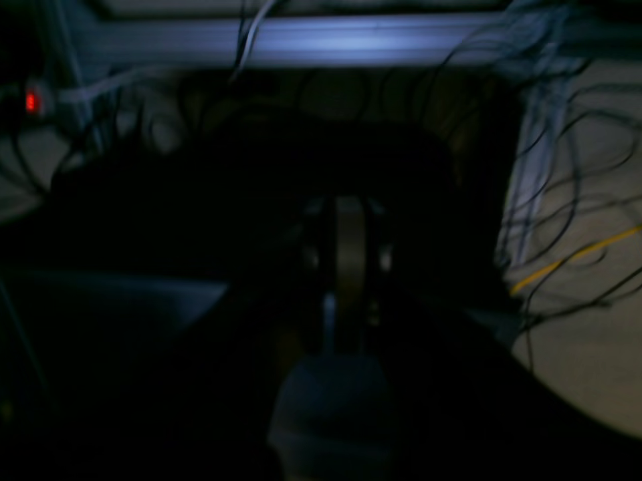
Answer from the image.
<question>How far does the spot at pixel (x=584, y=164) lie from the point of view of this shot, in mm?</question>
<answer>534 mm.</answer>
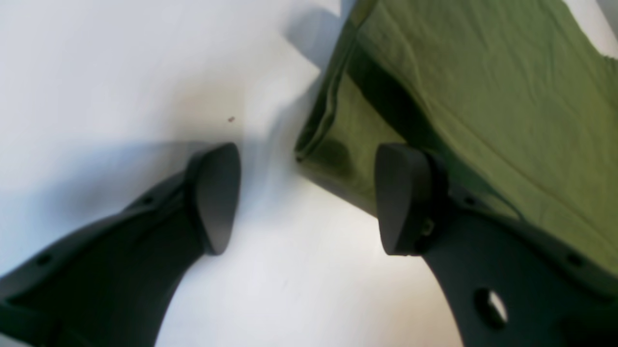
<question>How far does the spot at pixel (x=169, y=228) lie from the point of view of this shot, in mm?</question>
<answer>71 mm.</answer>
